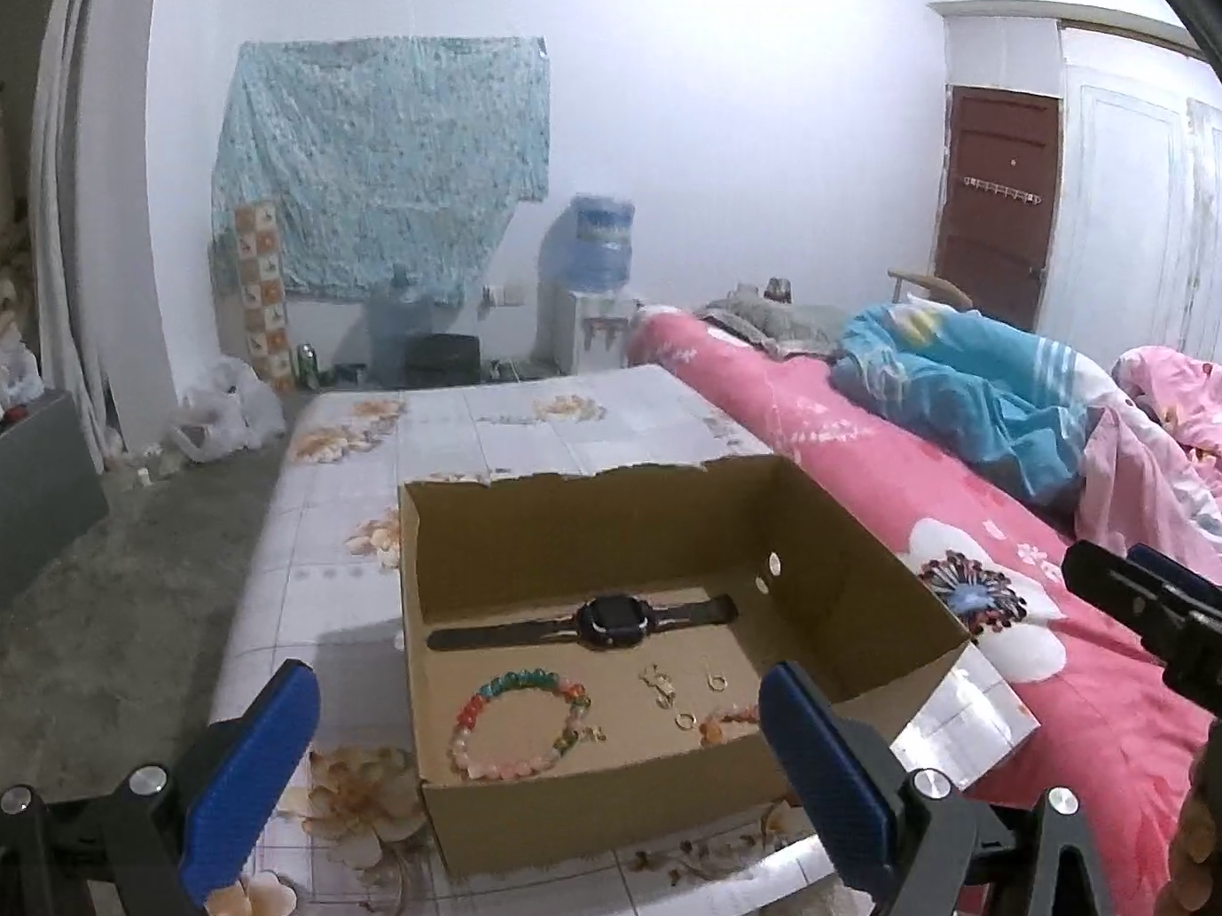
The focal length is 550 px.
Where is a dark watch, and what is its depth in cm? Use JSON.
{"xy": [614, 620], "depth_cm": 38.6}
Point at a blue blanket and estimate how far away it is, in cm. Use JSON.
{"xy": [974, 384], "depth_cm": 58.9}
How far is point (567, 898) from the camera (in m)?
0.233
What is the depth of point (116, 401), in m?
1.457
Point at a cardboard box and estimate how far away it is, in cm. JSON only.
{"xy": [515, 548], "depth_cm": 38.9}
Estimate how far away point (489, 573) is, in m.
0.395
